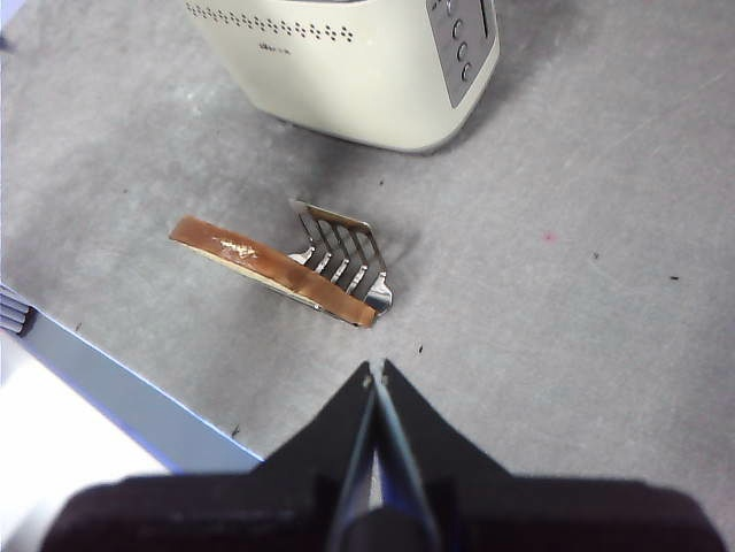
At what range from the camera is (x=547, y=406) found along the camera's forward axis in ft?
1.16

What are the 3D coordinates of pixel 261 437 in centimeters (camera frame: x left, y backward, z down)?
(9.0, -40.6, 12.8)

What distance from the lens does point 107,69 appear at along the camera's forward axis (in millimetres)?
674

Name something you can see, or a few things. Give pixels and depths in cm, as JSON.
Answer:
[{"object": "rack", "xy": [346, 259], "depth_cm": 44.7}, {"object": "toaster", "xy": [346, 63], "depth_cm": 37.8}, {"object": "bread", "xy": [267, 265], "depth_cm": 30.3}]

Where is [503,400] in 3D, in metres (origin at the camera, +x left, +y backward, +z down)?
(-0.089, -0.363, 0.089)

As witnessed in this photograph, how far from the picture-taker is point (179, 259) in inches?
19.86

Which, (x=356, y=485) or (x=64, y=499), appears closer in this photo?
(x=356, y=485)

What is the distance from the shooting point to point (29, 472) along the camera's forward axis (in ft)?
1.52

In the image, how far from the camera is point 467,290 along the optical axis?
15.93 inches

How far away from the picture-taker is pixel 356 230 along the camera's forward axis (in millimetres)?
410

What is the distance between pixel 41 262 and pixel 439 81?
1.509ft

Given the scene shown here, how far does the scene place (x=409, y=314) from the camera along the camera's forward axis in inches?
16.19

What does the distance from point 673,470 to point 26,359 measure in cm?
56.6

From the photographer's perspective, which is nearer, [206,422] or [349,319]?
[349,319]

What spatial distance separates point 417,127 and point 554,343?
201 millimetres

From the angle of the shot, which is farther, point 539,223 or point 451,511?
point 539,223

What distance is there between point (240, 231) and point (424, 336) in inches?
8.39

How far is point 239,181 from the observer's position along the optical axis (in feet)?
1.72
